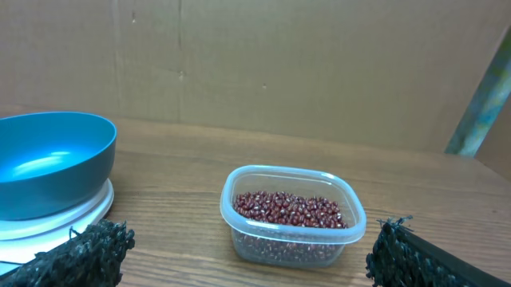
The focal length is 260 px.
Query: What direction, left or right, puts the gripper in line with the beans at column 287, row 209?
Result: right
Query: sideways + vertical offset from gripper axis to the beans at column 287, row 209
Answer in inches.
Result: right 1.6, down 5.1
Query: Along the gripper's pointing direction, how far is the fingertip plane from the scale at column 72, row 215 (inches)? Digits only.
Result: 6.0
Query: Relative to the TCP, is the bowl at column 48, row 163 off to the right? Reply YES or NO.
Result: NO
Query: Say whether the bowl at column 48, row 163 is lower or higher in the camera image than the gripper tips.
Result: higher
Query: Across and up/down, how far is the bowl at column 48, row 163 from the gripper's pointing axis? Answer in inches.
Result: left 11.1, down 4.0
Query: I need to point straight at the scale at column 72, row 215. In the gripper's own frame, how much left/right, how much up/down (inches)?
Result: left 7.9, down 4.8
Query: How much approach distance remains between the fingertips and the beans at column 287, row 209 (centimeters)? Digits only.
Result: 17.5
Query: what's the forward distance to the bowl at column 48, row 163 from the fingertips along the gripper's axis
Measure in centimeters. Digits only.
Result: 23.4
